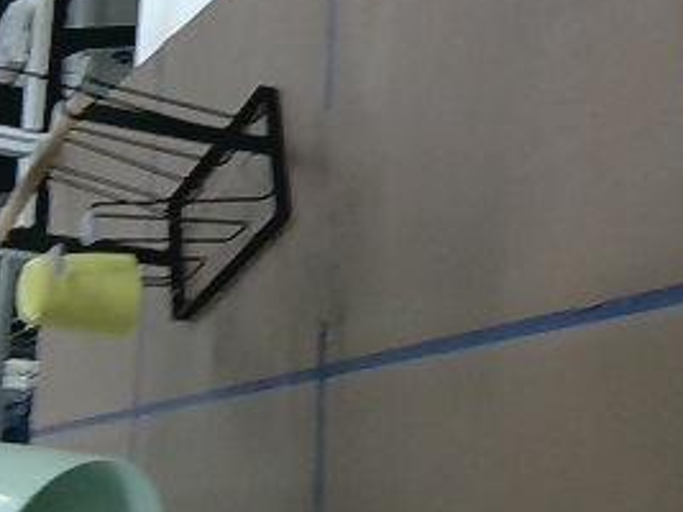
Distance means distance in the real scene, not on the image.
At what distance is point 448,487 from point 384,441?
8.4 cm

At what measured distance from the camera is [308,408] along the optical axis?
88.9 cm

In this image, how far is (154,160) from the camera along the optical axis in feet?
4.213

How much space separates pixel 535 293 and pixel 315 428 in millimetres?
271

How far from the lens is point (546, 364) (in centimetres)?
64.4

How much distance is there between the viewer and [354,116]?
2.911ft

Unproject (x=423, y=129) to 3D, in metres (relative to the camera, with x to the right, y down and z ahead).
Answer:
(0.055, -0.086, 0.793)

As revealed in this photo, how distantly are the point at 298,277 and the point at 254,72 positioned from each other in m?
0.232

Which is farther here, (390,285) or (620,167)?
(390,285)

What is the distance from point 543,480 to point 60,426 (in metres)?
0.944

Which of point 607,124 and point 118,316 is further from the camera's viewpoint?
point 118,316

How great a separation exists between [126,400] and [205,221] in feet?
0.834

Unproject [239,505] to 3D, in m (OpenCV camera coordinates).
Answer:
(-0.082, 0.202, 0.977)

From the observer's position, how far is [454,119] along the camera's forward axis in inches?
29.99

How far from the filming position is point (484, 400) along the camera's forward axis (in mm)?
690

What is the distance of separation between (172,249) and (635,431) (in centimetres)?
67.7

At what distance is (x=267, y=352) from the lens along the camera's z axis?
966 millimetres

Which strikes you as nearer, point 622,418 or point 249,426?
point 622,418

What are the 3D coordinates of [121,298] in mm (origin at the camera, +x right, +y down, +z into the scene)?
(-186, 35, 1026)

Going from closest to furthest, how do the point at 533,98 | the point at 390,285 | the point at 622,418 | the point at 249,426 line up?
the point at 622,418, the point at 533,98, the point at 390,285, the point at 249,426

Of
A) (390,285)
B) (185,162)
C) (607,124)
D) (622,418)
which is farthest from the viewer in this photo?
(185,162)

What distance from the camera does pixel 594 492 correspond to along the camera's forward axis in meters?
0.597

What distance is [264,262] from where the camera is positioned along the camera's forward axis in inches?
39.13
